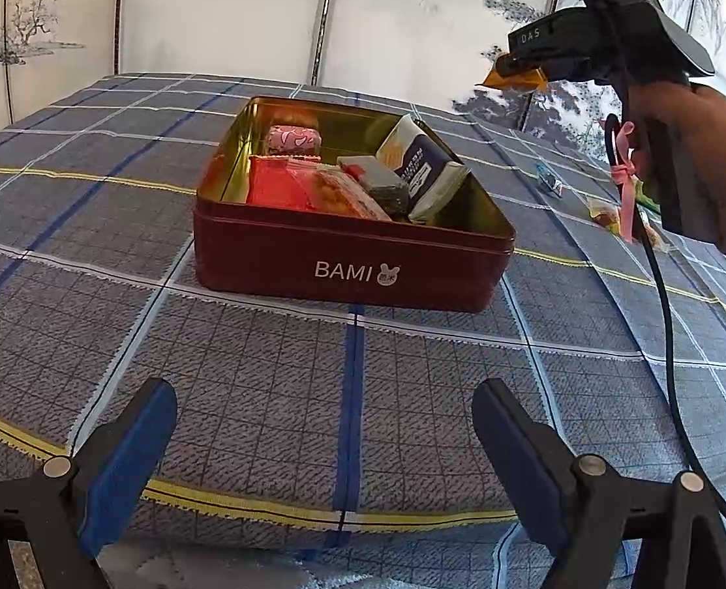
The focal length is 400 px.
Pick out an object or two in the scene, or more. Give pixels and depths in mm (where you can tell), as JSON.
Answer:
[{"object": "grey bar", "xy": [380, 185], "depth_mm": 289}, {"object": "pink patterned block", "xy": [293, 139], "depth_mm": 348}, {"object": "black cable", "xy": [671, 386]}, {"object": "tin", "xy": [347, 266], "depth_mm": 206}]

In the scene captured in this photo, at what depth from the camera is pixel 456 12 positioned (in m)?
0.700

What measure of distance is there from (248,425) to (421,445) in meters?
0.071

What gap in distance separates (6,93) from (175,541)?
1.408 metres

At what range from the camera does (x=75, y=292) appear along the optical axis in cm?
17.7

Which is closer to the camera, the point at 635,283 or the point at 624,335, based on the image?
the point at 624,335

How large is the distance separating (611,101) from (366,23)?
670mm

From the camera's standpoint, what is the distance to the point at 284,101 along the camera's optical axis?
1.188 feet

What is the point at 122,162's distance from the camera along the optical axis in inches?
11.82

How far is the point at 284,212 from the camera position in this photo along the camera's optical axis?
18.2 centimetres

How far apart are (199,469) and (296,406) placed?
0.050 m

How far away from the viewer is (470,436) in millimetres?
169

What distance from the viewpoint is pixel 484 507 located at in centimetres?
14.3

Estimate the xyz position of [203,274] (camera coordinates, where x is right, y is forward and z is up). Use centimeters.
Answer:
(-8.4, 20.2, 1.0)

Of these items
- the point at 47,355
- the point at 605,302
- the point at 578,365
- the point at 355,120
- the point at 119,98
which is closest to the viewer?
the point at 47,355

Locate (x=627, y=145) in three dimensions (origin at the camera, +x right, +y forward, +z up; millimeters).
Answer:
(168, 198, 88)

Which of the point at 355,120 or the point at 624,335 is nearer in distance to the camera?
the point at 624,335

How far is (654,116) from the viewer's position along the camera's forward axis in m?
0.175
